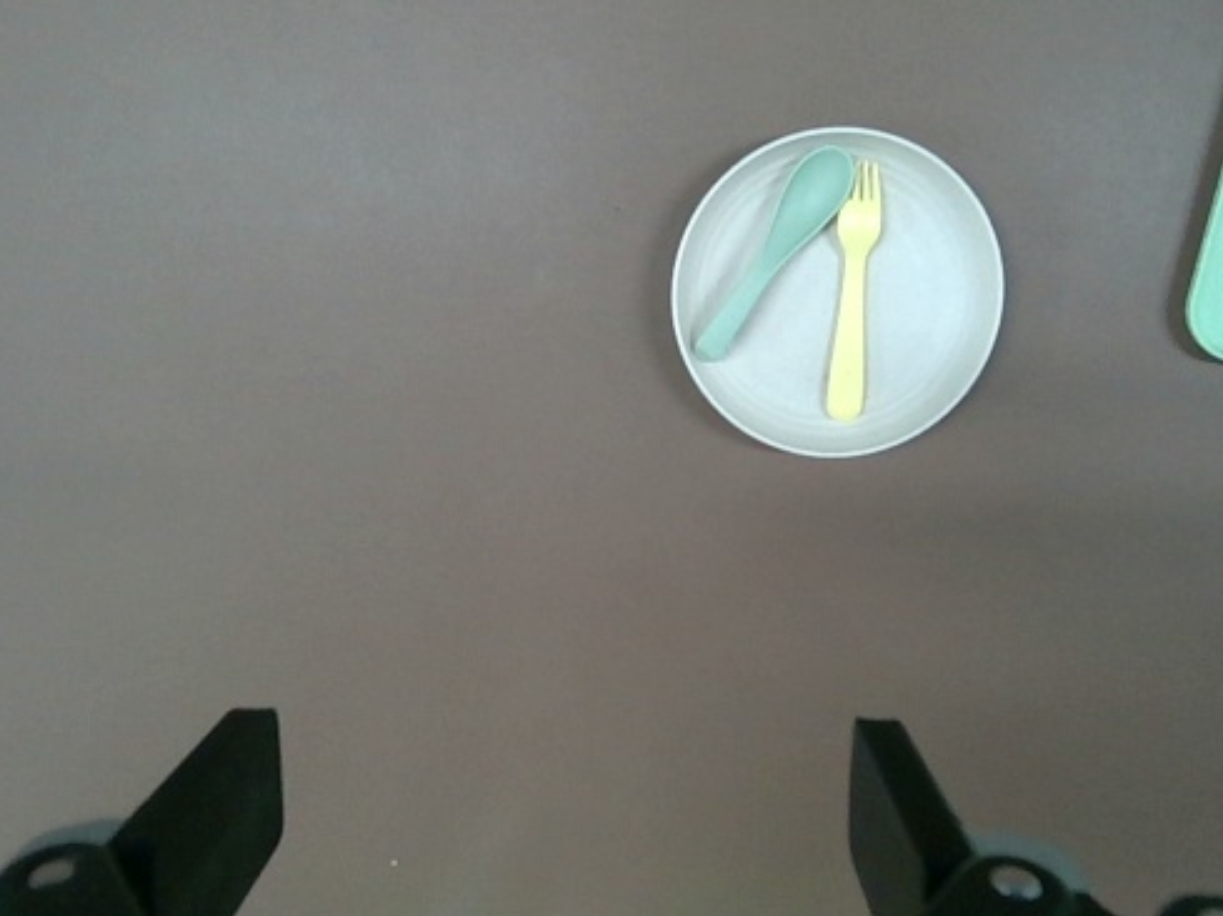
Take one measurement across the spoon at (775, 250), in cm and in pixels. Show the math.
True size ≈ 14.8 cm
Edge pixels: (703, 360), (841, 152)
Size in pixels = √((841 - 703)² + (360 - 152)²) = 250 px
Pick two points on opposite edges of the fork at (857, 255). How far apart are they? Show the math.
True size ≈ 15.6 cm
Edge pixels: (846, 419), (864, 160)
Size in pixels = √((864 - 846)² + (419 - 160)²) = 260 px
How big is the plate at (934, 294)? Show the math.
True size ≈ 19.7 cm
Edge pixels: (836, 128), (836, 456)
Size in pixels = 456 - 128 = 328 px
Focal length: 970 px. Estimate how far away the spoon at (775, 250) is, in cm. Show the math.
Depth = focal length × true size / size in pixels = 970 × 14.8 / 250 = 57.4 cm
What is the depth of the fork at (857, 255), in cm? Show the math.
Depth = focal length × true size / size in pixels = 970 × 15.6 / 260 = 58.2 cm
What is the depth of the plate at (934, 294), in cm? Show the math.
Depth = focal length × true size / size in pixels = 970 × 19.7 / 328 = 58.3 cm
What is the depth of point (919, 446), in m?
0.60
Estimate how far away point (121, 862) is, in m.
0.11
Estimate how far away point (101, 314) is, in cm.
62.3
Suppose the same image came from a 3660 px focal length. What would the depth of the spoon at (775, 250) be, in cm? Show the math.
Depth = focal length × true size / size in pixels = 3660 × 14.8 / 250 = 216.7 cm
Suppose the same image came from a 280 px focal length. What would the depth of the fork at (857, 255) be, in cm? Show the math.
Depth = focal length × true size / size in pixels = 280 × 15.6 / 260 = 16.8 cm
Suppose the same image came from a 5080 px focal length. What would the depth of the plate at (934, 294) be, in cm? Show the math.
Depth = focal length × true size / size in pixels = 5080 × 19.7 / 328 = 305.1 cm
